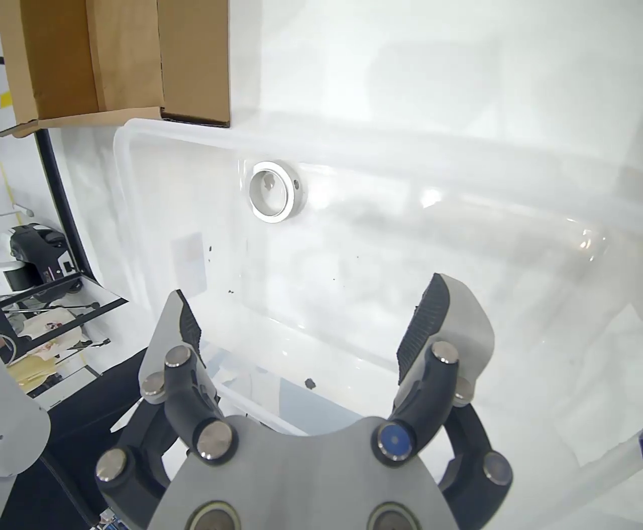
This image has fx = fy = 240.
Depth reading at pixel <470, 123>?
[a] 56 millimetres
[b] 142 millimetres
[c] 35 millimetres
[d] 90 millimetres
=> [b]
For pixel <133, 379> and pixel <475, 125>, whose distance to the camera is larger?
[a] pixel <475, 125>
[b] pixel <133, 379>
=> [b]
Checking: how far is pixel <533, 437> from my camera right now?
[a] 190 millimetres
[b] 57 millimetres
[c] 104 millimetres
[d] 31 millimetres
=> [a]
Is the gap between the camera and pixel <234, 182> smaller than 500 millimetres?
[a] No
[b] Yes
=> [b]
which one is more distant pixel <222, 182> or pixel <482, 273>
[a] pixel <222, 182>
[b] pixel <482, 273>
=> [a]
